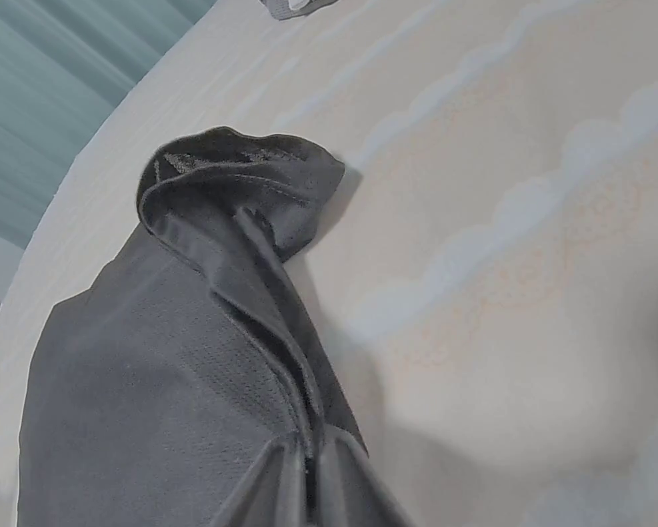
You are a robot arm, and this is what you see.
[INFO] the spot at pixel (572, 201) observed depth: 9 cm
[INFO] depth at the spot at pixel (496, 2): 15 cm
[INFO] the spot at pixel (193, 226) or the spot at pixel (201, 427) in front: the spot at pixel (201, 427)
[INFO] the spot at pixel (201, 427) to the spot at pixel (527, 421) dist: 11 cm
